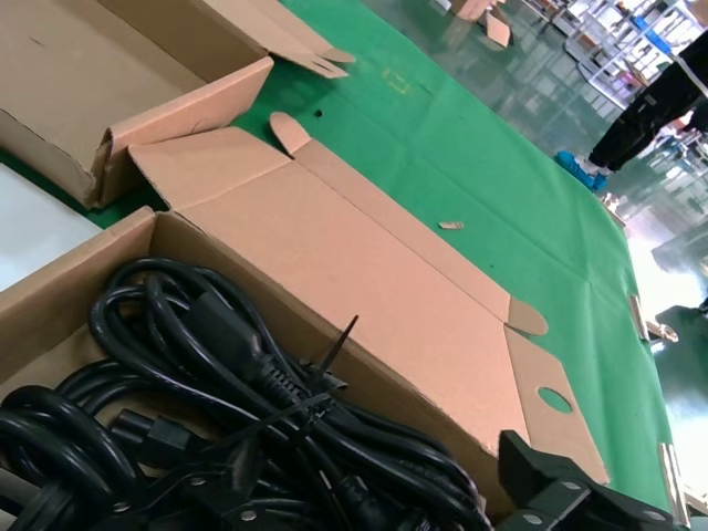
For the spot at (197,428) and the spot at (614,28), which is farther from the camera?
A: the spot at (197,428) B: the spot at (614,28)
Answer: B
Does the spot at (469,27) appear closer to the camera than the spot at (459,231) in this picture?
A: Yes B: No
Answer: B
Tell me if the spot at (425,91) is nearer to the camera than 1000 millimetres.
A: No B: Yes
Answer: B
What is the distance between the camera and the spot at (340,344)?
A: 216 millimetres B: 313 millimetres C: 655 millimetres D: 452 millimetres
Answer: A
